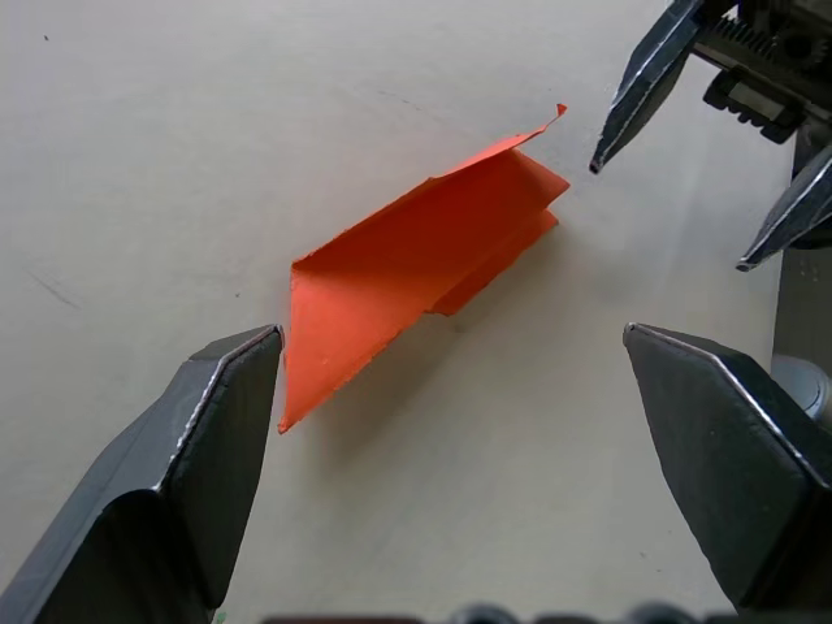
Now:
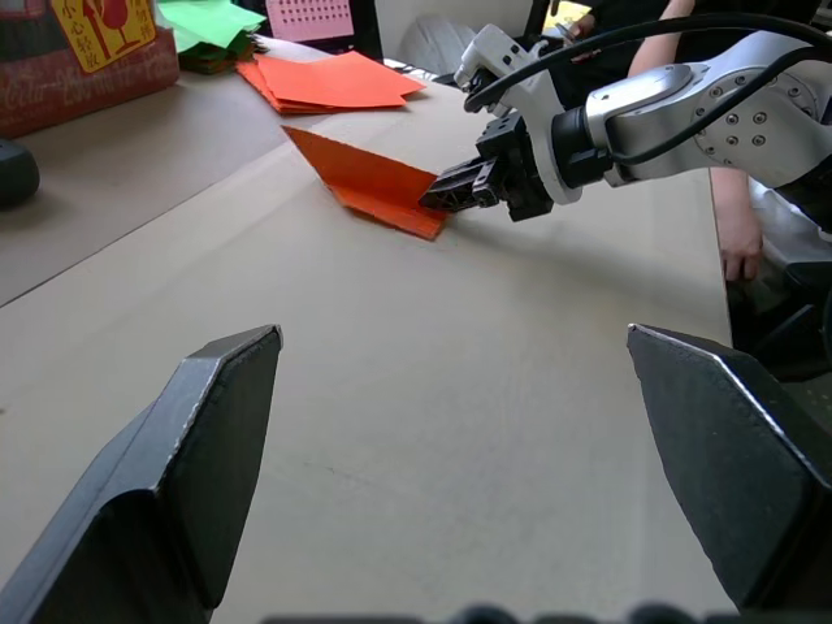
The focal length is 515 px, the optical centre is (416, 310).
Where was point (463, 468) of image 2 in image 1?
[524, 126]
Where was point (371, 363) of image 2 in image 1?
[440, 27]
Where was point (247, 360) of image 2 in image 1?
on the gripper
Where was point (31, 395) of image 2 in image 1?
out of view
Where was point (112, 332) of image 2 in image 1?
out of view
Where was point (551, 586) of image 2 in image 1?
[593, 224]
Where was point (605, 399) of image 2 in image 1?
[664, 110]
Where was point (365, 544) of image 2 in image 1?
[430, 155]
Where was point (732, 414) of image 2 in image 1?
on the gripper
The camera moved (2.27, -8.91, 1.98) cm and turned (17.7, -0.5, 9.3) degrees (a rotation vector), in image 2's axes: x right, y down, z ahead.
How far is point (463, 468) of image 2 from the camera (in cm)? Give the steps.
In image 1: (524, 126)
Lens distortion: small
Corrected for the turn = (524, 126) rotated by (-17.7, 0.5, -9.3) degrees = (505, 277)
Disparity in y = 277 - 468 = -191 px
Pixels from centre = 277 - 310 = -33 px
Depth = (focal length * move down - pixels from centre * move ahead) / disparity = (515 * (-8.91) - (-33) * 1.98) / (-191) = (-4588.65 - (-65.34)) / (-191) = -4523.31 / (-191) = 23.7 cm
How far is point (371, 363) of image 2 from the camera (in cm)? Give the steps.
In image 1: (440, 27)
Lens distortion: small
Corrected for the turn = (440, 27) rotated by (-17.7, 0.5, -9.3) degrees = (413, 208)
Disparity in y = 208 - 363 = -155 px
Pixels from centre = 208 - 310 = -102 px
Depth = (focal length * move down - pixels from centre * move ahead) / disparity = (515 * (-8.91) - (-102) * 1.98) / (-155) = (-4588.65 - (-201.96)) / (-155) = -4386.69 / (-155) = 28.3 cm
